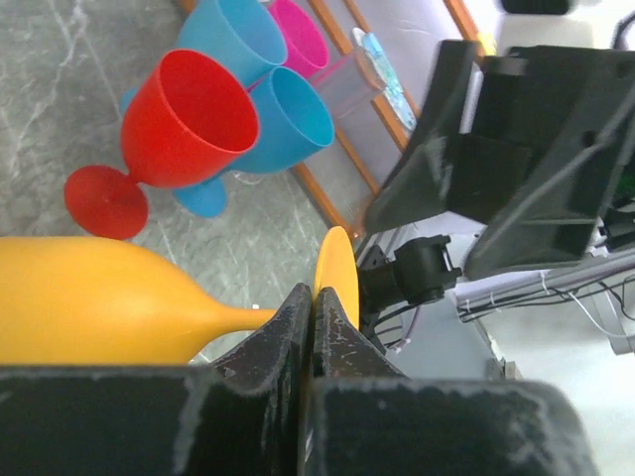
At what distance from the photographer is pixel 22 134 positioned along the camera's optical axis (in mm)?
361

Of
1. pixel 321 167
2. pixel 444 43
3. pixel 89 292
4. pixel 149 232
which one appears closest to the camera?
pixel 89 292

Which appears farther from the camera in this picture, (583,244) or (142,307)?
(583,244)

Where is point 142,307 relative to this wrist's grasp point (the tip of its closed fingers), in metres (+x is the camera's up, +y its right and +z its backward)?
(-0.009, -0.069, -0.022)

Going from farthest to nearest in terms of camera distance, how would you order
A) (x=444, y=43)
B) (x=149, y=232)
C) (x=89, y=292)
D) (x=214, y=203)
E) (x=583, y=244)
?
(x=214, y=203), (x=149, y=232), (x=444, y=43), (x=583, y=244), (x=89, y=292)

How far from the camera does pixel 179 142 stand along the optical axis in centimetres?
28.1

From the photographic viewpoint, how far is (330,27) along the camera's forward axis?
0.551 m

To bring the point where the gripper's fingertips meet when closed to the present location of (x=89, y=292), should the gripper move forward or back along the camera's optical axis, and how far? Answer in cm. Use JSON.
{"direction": "forward", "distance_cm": 1.9}

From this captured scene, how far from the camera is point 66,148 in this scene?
0.386 meters

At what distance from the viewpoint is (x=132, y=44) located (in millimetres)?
495

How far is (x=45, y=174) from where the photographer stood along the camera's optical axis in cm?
36.3

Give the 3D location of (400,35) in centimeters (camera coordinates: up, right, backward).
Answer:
(34.6, 14.2, -72.4)

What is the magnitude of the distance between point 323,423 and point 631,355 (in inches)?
52.81

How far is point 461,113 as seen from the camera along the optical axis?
0.236m

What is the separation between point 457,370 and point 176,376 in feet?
2.831

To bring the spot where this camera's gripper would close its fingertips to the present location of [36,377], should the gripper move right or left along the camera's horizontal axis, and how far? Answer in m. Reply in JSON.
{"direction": "left", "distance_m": 0.022}

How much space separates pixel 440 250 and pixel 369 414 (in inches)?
22.23

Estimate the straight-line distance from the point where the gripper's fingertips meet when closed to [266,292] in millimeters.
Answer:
364

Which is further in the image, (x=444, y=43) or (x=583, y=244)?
(x=444, y=43)

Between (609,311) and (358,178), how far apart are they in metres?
0.553

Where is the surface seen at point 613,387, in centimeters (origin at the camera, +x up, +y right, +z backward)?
(-41.6, 82.6, -114.6)

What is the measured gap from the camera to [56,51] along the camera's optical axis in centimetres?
41.7

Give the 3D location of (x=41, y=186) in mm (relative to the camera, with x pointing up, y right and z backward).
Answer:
(42, -225, -356)

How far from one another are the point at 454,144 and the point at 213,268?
29.9 cm

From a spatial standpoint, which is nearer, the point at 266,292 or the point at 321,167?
the point at 266,292

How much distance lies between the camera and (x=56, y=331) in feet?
0.542

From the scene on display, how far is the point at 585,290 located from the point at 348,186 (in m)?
0.497
